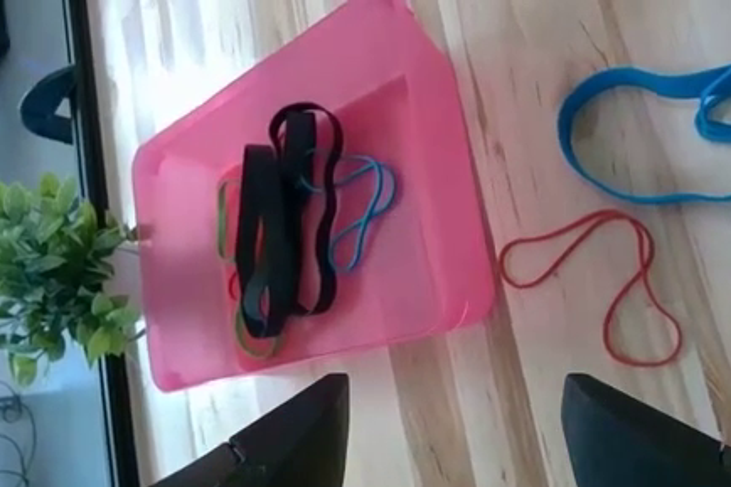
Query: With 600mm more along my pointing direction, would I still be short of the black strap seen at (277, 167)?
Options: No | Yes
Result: No
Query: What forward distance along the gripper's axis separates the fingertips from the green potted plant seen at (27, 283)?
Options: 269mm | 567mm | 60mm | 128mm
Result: 269mm
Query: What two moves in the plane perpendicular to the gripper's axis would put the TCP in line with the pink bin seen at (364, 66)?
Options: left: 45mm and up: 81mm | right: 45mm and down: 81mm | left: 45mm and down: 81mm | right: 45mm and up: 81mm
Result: left: 45mm and up: 81mm
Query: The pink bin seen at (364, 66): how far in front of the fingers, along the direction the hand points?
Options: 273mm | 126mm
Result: 273mm
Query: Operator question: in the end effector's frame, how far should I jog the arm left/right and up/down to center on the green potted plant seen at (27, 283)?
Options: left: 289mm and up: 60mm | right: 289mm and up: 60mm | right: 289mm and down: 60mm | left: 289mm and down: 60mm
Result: left: 289mm and down: 60mm
